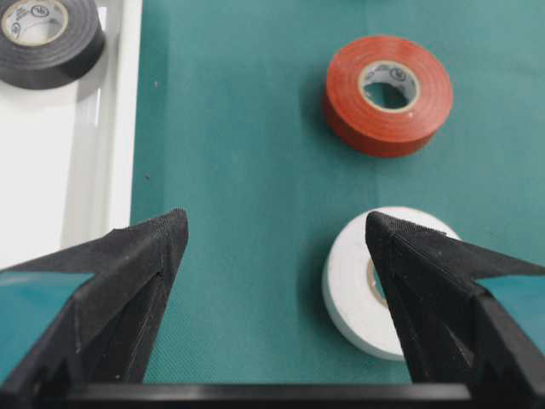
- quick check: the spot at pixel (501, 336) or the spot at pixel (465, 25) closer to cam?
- the spot at pixel (501, 336)
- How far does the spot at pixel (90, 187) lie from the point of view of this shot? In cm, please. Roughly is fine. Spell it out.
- thirty centimetres
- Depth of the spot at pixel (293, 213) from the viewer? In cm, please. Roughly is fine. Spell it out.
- thirty centimetres
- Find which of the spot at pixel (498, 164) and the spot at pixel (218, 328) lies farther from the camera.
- the spot at pixel (498, 164)
